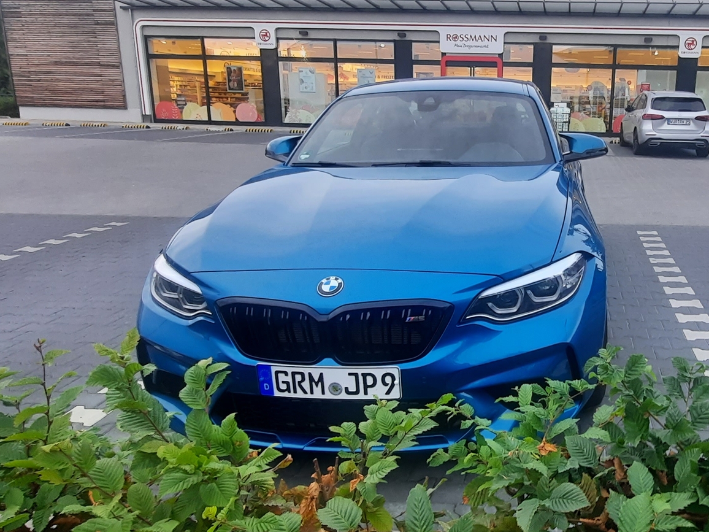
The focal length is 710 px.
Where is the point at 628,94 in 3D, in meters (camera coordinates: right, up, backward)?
(9.37, 5.88, -22.92)

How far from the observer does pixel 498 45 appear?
23.4 metres

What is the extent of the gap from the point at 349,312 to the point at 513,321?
611 mm

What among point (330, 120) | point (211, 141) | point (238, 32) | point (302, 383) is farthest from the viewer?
point (238, 32)

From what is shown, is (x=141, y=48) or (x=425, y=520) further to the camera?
(x=141, y=48)

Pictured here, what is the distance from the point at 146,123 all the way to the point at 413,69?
1007 centimetres

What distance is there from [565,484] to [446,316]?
4.68ft

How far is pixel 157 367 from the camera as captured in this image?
2.98 metres

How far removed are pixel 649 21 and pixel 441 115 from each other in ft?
68.0

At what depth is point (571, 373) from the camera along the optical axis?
8.56 feet

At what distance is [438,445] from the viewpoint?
8.54 ft

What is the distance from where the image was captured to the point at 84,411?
3900mm

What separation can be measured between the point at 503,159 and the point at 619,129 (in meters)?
21.0

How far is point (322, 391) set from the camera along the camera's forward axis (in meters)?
2.63

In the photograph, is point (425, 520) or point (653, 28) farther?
point (653, 28)

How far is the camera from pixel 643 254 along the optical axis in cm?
683

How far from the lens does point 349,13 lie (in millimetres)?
24810

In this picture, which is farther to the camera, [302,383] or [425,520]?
[302,383]

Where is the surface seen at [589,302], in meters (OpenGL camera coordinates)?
(0.96, -0.15, -2.75)

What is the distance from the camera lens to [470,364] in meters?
2.53

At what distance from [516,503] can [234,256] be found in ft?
6.34

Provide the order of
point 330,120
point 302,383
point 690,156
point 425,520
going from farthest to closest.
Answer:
1. point 690,156
2. point 330,120
3. point 302,383
4. point 425,520

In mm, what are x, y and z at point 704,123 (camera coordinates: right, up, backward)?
(8798, 3633, -16536)
